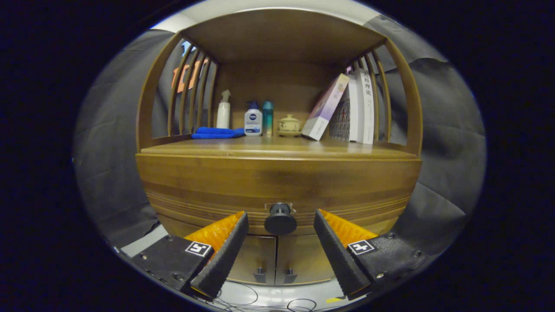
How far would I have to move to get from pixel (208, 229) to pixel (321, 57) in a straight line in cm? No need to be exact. 66
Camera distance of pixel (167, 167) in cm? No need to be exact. 15
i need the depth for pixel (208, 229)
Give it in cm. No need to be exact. 9
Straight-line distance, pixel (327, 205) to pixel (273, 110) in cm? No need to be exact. 47
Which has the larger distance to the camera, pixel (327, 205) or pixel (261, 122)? pixel (261, 122)
